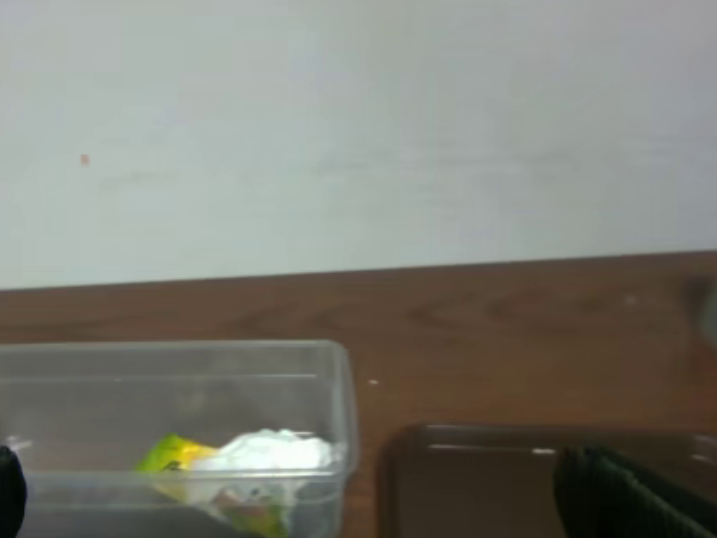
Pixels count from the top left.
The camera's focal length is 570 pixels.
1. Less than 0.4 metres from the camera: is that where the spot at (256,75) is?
No.
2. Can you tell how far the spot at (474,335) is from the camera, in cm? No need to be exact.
62 centimetres.
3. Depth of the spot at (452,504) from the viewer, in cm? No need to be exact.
44 centimetres.
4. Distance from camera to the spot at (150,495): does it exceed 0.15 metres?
Yes.
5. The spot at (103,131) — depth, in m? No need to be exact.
0.59 metres.
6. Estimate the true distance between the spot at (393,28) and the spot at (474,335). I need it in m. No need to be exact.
0.33 metres.
